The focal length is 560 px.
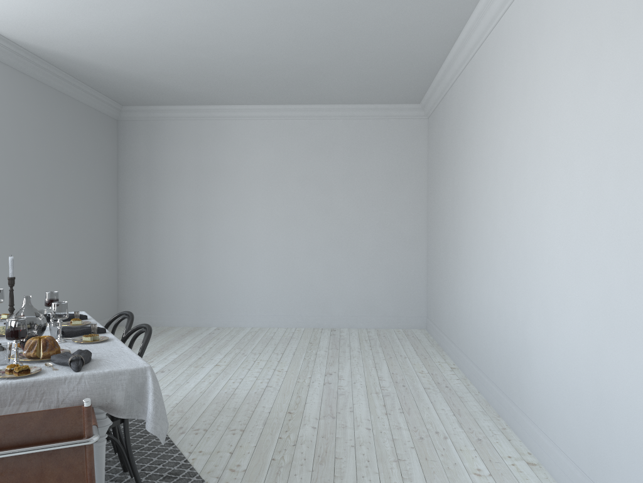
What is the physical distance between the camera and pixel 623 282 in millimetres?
2508

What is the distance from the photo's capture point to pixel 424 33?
5.33m

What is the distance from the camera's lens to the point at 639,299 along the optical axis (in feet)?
7.77

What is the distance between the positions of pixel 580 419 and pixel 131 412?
227 centimetres

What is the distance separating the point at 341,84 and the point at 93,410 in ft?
18.7

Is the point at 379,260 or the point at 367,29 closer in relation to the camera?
the point at 367,29

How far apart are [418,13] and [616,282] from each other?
10.5 ft

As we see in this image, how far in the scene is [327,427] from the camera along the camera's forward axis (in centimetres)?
411

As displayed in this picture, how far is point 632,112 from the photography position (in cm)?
244

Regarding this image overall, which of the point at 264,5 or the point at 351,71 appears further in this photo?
the point at 351,71

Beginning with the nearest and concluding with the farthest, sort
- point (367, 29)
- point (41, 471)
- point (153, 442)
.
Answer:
point (41, 471) < point (153, 442) < point (367, 29)

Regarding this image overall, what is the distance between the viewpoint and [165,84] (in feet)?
23.6

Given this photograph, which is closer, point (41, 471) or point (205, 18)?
point (41, 471)

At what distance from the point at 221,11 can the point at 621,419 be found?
4.25 m

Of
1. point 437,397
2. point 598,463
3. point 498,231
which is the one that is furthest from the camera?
point 437,397

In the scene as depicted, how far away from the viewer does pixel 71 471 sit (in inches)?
78.9

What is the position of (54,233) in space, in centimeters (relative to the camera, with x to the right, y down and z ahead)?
(-321, -9, 671)

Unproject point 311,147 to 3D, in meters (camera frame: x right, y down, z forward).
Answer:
(-0.15, -1.42, 8.43)

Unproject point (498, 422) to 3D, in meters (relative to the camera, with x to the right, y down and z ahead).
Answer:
(1.34, 1.37, 4.21)

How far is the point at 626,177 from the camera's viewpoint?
2.48 m

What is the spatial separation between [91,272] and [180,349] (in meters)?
1.89

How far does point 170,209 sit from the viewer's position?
854cm

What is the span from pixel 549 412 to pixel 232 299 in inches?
229
